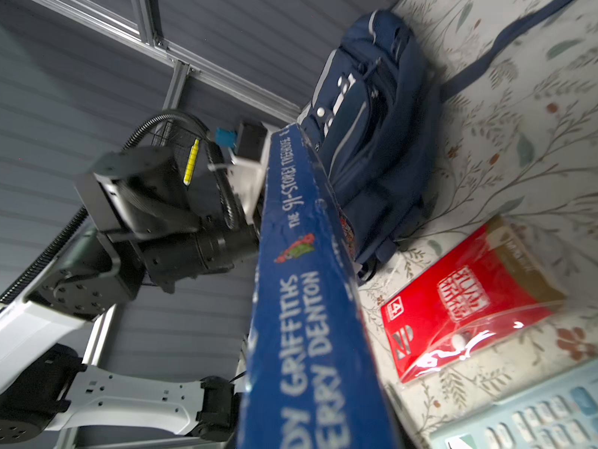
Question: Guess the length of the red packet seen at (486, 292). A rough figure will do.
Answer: I'd guess 160 millimetres.

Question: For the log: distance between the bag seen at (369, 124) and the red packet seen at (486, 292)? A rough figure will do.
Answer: Roughly 219 millimetres.

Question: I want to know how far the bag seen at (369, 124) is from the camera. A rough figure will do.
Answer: 322 millimetres, roughly.

